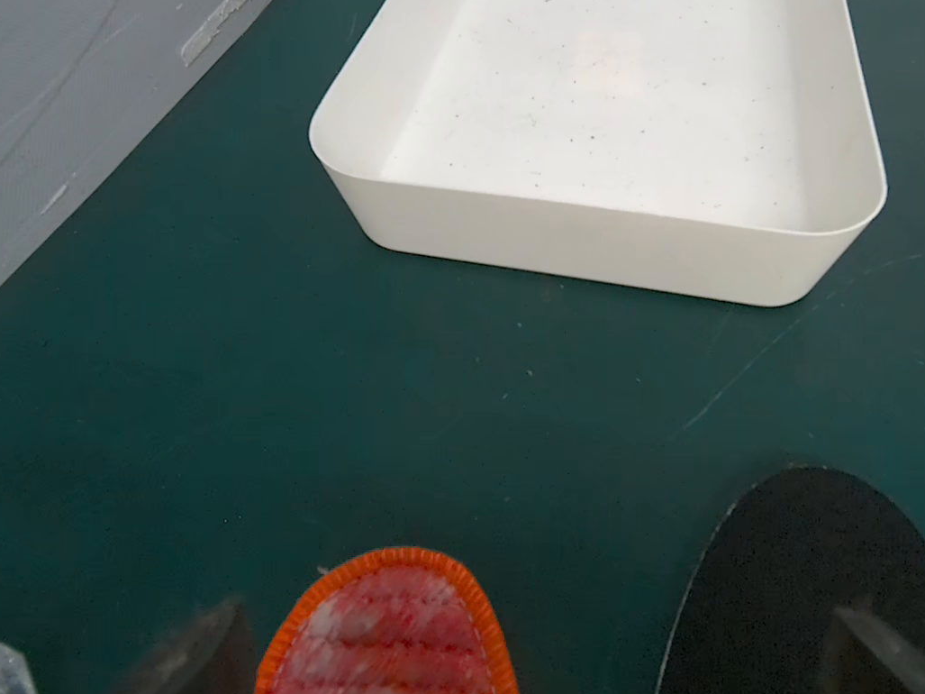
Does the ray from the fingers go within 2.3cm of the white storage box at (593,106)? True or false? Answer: False
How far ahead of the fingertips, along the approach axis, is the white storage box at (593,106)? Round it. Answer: The white storage box at (593,106) is 0.22m ahead.
